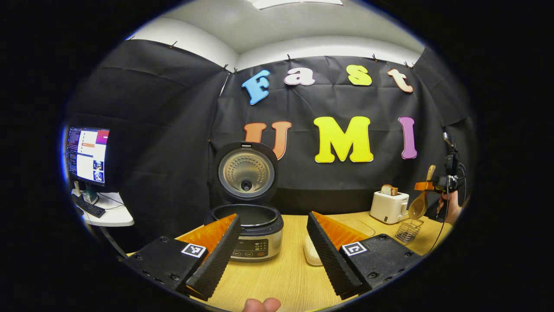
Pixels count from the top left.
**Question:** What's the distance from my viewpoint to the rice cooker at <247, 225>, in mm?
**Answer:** Approximately 269mm.

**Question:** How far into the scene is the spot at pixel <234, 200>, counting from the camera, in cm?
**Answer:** Maybe 45.0cm.

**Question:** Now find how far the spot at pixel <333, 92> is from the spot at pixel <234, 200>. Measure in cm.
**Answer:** About 85.7cm.

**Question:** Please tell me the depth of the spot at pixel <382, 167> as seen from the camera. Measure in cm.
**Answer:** It's 58.7cm away.

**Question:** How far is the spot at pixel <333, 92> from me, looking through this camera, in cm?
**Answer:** Estimated at 71.7cm.

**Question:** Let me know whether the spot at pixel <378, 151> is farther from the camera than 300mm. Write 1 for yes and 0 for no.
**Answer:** 1

